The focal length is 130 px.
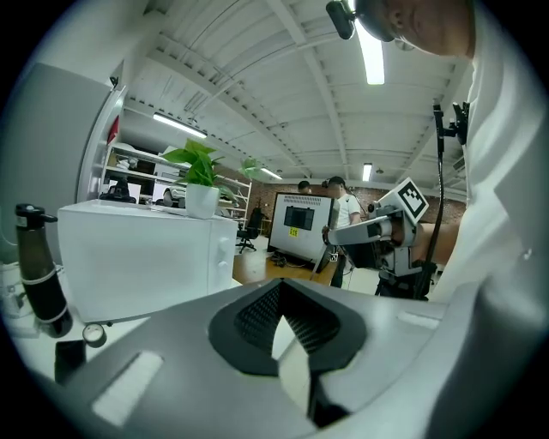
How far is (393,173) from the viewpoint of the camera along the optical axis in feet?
10.622

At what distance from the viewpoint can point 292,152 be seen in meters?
3.689

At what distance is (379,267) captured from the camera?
20.4cm

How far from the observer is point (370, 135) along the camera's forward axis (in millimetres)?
2106

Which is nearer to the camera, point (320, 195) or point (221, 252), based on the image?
point (221, 252)

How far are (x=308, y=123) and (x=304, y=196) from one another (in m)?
2.372

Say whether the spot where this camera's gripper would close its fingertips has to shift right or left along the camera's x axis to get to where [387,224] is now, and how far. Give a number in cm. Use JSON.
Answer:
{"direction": "right", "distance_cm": 17.0}

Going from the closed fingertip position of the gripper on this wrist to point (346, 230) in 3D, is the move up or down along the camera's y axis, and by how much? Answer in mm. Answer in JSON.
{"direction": "up", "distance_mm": 35}

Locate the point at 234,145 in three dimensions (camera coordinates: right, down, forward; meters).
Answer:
(-1.307, -2.264, 3.595)

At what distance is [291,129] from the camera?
257.0cm

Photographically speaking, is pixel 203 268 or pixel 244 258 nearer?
pixel 203 268

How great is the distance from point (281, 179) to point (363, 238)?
195.37 inches

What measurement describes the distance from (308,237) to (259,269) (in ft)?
1.190

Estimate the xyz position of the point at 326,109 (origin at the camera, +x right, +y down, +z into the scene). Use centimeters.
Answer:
(86.3, -190.8, 178.5)

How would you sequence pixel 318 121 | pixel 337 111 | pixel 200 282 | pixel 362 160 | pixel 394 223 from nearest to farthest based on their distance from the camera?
pixel 394 223, pixel 200 282, pixel 337 111, pixel 318 121, pixel 362 160

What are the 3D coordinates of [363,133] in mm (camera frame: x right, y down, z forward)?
(1786, -1764, 2104)

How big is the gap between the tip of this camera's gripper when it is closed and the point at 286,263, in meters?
0.786

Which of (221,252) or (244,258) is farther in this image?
(244,258)

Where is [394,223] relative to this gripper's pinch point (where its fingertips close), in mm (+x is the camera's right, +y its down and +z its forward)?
(184, -45, 60)

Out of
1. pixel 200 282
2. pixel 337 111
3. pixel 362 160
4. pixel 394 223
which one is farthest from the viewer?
pixel 362 160

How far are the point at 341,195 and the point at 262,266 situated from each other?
1233 mm

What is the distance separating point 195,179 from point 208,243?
17.7 centimetres

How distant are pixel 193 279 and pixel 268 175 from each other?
16.030 ft

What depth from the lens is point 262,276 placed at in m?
0.626

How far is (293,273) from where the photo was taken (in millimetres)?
714

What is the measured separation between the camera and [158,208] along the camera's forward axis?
310 mm

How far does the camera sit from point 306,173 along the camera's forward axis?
15.413 ft
